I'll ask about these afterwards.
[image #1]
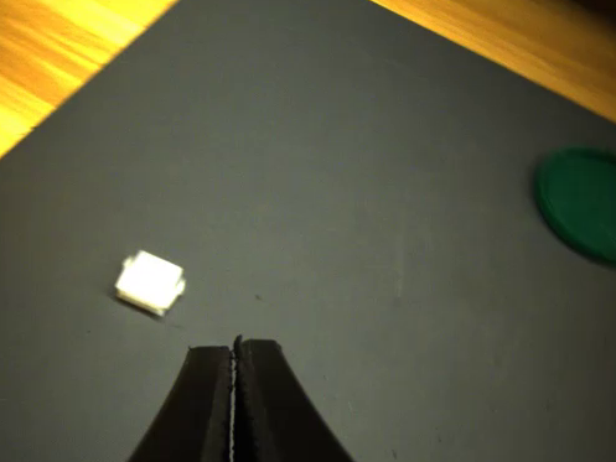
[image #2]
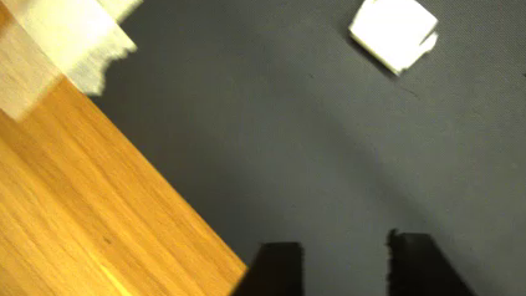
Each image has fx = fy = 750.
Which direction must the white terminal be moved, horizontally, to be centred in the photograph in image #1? right
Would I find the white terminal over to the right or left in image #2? right
